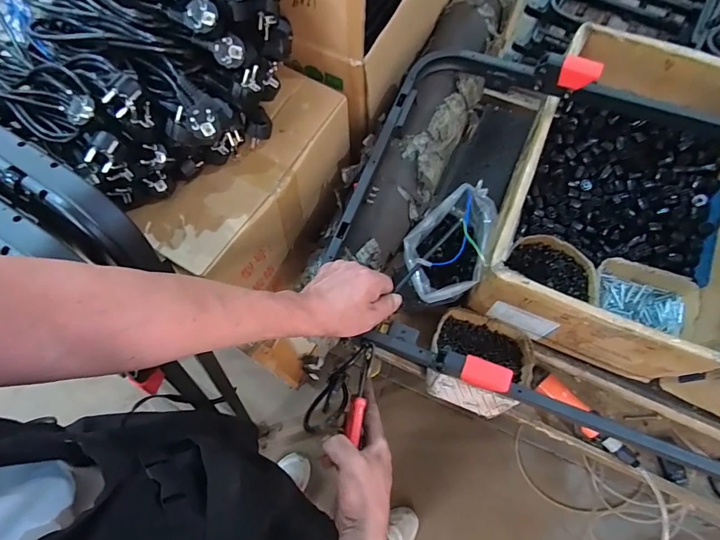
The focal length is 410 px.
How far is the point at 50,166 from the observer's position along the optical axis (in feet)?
1.418

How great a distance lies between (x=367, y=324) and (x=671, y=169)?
2.219 ft

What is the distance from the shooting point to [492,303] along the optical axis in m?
0.652

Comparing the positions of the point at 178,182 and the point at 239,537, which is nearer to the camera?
the point at 239,537

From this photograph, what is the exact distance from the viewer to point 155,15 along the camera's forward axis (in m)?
0.489

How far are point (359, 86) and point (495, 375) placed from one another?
1.461 feet

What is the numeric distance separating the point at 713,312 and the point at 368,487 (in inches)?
22.85

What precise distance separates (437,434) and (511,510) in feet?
1.194

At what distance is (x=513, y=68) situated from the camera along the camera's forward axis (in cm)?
65.8

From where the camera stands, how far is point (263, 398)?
1.320 metres

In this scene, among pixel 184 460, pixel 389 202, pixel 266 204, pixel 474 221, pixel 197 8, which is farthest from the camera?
pixel 474 221

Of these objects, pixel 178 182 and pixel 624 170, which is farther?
pixel 624 170

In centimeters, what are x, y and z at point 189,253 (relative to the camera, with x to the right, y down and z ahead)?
(-21.7, -1.9, 51.8)

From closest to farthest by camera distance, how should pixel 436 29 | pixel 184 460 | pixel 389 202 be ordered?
pixel 184 460 → pixel 389 202 → pixel 436 29

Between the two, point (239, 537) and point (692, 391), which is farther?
point (692, 391)

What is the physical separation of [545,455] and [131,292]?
135.2 cm

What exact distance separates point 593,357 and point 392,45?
591 millimetres

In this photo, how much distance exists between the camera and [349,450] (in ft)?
1.445

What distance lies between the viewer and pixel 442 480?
1.176m

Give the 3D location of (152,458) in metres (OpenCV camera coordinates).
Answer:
(-0.189, 0.172, 0.354)

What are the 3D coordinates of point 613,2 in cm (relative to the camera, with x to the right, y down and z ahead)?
(100.3, -105.1, 172.8)

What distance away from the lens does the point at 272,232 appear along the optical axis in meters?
0.593

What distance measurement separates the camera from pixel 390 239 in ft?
2.106
